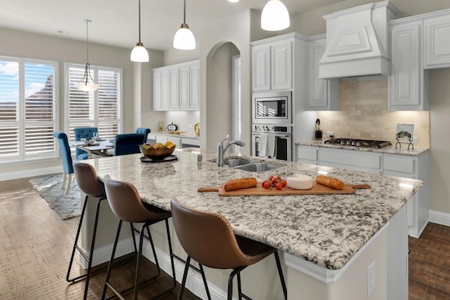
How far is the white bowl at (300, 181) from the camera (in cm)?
158.9
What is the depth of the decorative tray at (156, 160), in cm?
258.2
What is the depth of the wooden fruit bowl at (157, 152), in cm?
253.1
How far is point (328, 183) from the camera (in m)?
1.598
